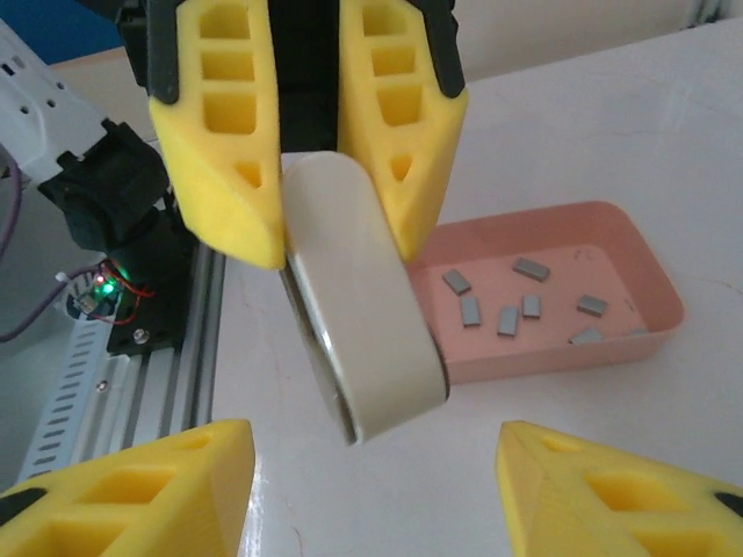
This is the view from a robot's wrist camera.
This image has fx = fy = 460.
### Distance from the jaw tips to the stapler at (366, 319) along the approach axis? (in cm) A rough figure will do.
1

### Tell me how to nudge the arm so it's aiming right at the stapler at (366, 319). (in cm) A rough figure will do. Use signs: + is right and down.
[0, -2]

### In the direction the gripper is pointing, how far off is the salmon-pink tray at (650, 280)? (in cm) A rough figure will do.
22

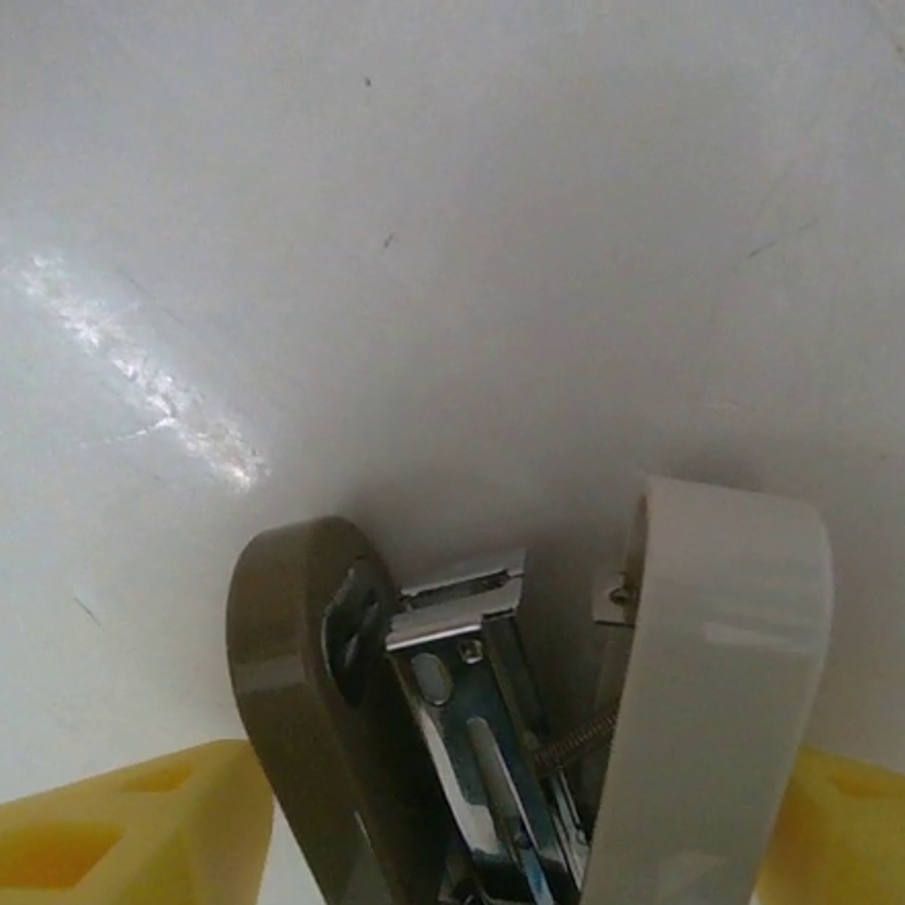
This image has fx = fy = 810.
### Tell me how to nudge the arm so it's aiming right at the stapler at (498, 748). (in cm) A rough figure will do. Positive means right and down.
[0, -2]

